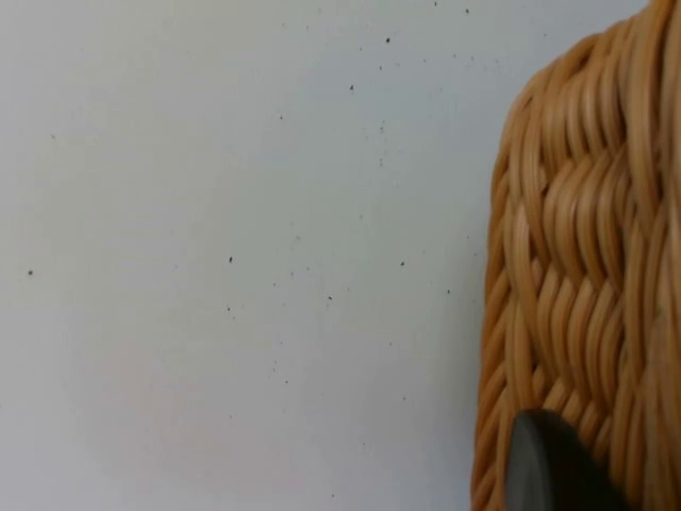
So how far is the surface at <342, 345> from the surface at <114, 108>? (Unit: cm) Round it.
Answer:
roughly 10 cm
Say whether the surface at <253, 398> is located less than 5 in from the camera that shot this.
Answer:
no
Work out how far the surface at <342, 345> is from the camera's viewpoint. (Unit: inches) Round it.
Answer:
The depth is 8 in.
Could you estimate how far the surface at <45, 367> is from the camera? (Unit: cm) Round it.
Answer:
Around 17 cm.
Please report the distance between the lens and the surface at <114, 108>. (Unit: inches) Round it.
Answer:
I'd say 7 in.
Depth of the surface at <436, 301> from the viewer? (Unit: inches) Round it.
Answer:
It's roughly 9 in from the lens.
